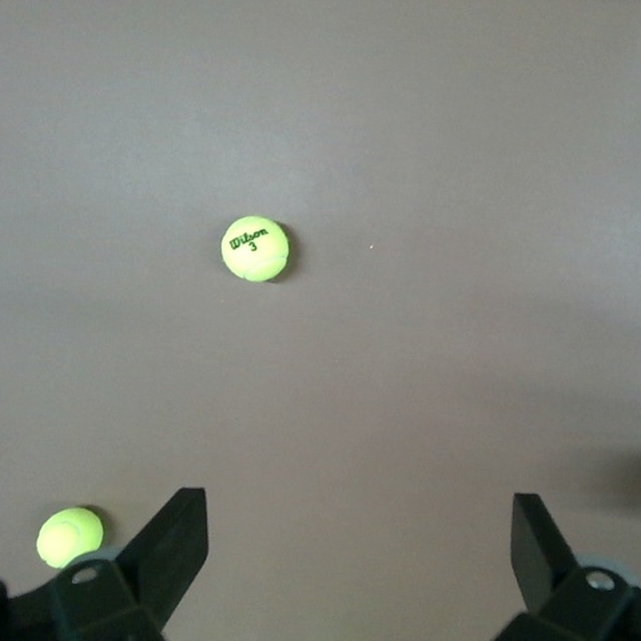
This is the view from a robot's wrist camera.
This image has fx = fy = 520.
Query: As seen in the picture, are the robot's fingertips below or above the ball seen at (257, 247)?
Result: below
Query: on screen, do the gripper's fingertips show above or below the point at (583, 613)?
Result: above
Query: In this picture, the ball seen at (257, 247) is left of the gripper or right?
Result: left
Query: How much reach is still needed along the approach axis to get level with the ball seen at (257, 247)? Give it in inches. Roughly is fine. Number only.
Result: 15
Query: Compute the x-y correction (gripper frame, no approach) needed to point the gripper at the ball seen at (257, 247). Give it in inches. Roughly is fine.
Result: 5 to the left, then 4 up
